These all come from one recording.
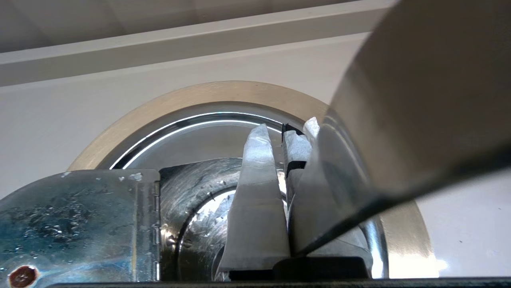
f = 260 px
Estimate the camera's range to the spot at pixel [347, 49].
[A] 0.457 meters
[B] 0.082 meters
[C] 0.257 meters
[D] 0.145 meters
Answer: [C] 0.257 meters
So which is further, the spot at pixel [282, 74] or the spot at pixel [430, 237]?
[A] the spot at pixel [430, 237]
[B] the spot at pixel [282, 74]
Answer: [B] the spot at pixel [282, 74]
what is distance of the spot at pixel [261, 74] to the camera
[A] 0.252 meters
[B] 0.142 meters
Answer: [A] 0.252 meters
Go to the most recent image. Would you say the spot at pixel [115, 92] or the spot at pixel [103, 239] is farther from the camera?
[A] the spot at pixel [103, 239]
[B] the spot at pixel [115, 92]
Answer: [B] the spot at pixel [115, 92]
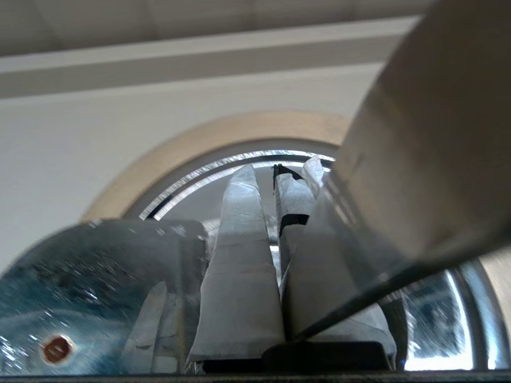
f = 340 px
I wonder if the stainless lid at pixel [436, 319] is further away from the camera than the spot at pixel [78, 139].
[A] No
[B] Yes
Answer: [A] No
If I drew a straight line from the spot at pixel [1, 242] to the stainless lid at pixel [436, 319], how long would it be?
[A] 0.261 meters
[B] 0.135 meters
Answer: [A] 0.261 meters
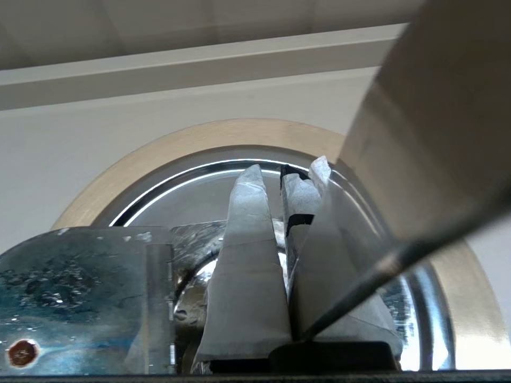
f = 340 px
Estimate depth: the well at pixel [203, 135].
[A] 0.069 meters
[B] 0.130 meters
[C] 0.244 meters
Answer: [C] 0.244 meters
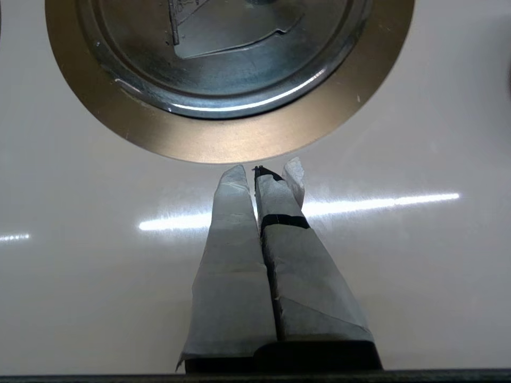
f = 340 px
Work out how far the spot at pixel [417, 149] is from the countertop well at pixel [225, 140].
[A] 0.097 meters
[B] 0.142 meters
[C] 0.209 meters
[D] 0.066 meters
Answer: [B] 0.142 meters
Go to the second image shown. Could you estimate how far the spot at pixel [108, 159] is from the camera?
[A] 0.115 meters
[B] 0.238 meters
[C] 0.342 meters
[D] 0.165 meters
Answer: [B] 0.238 meters
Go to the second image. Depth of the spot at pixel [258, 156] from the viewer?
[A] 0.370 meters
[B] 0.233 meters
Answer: [B] 0.233 meters
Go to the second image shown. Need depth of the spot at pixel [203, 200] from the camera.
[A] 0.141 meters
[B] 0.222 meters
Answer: [B] 0.222 meters
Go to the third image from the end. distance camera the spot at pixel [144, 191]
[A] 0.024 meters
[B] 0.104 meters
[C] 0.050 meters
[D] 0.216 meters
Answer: [D] 0.216 meters
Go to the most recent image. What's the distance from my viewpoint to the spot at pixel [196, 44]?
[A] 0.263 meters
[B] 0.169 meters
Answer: [A] 0.263 meters
